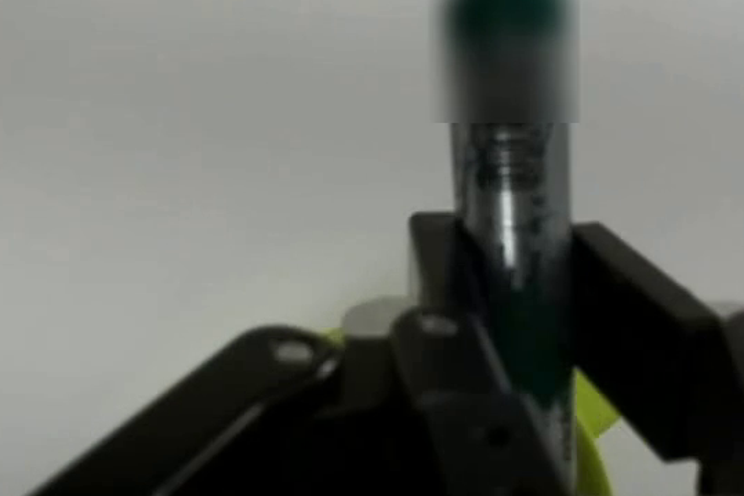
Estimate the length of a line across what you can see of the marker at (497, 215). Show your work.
Physical span ≈ 1.7 cm
Opposite edges: (458, 215), (571, 215)
Span in the image = 571 − 458 = 113 px
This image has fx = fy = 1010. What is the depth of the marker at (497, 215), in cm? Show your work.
Depth = focal length × physical span ÷ span in the image = 1010 × 1.7 ÷ 113 = 15.2 cm
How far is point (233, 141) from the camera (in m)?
0.300
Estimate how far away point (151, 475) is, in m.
0.098
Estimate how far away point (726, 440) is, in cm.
9.9
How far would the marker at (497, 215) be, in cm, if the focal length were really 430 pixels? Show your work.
Depth = focal length × physical span ÷ span in the image = 430 × 1.7 ÷ 113 = 6.5 cm
